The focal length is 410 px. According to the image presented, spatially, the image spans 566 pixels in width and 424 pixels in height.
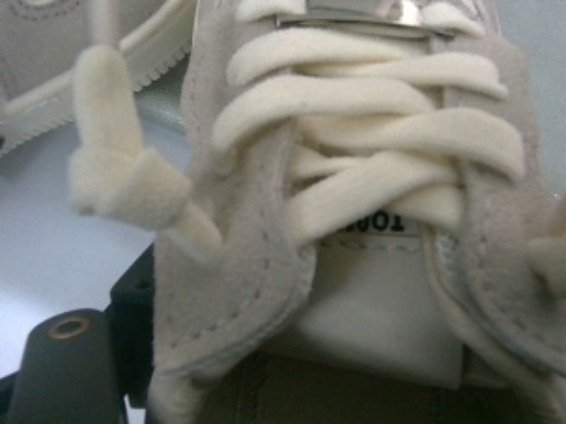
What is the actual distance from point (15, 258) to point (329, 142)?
11.9 cm

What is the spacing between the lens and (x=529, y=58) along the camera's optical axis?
0.13m

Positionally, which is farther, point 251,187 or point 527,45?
point 527,45

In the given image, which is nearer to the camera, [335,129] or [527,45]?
[335,129]

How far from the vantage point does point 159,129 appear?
12.7 cm

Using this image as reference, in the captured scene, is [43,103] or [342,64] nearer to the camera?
[342,64]

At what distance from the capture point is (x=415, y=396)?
0.07m

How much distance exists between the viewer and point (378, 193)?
4.7 cm

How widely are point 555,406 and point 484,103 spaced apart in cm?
3.9

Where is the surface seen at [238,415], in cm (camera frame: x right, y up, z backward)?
(-0.8, -3.7, -7.3)

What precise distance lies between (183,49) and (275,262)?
8.9cm

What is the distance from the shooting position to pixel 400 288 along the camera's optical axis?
51mm

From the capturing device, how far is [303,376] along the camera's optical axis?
0.07m

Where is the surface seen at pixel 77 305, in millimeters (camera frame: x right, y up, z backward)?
(-60, -27, -122)

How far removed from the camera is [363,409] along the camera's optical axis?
73 mm

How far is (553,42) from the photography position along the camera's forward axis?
0.13 metres

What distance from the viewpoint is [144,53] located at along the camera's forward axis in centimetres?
11.1

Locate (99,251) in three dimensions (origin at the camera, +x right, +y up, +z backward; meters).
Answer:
(-0.055, -0.012, -0.126)

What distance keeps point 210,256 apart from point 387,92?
0.095 ft

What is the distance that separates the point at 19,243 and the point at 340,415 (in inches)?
4.30

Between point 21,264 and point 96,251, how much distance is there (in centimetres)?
2.3
